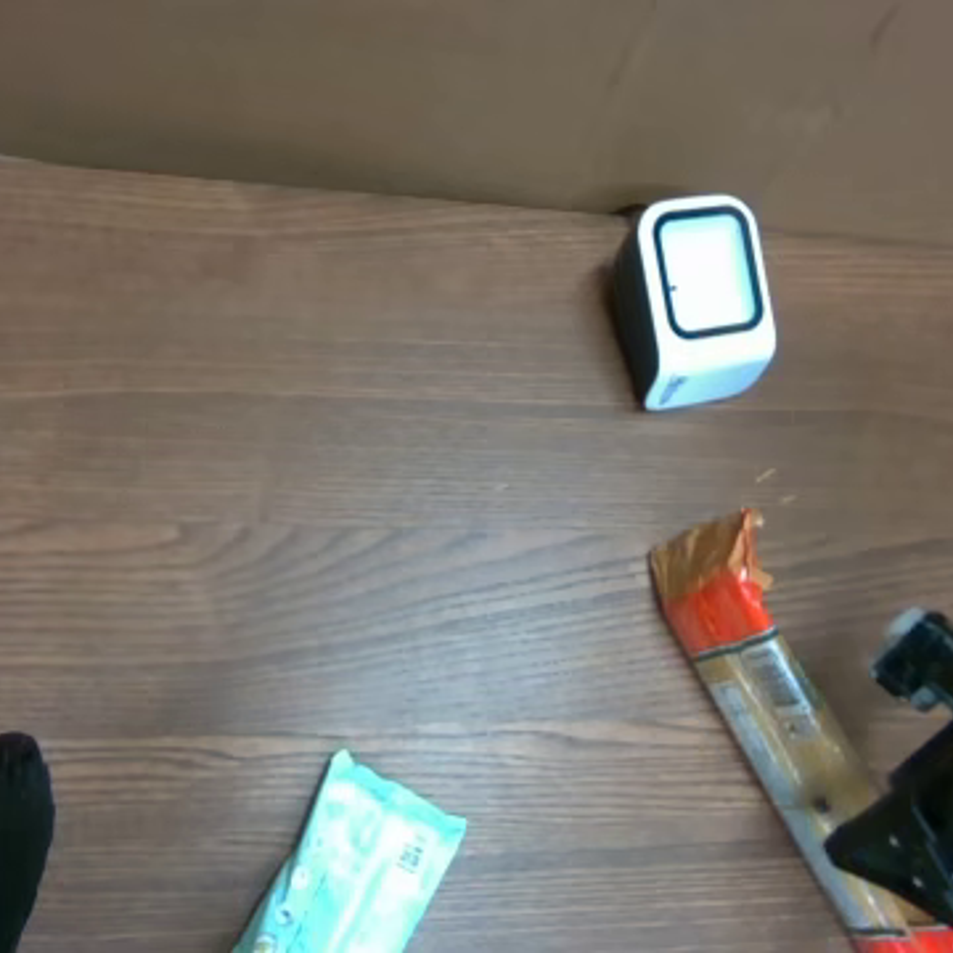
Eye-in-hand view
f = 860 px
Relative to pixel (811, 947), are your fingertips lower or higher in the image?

higher

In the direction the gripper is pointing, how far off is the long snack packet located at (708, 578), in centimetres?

37.2 centimetres

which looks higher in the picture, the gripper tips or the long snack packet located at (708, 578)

the long snack packet located at (708, 578)

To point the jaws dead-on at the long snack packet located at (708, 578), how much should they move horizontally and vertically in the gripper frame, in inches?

right by 5.1 inches, down by 8.3 inches

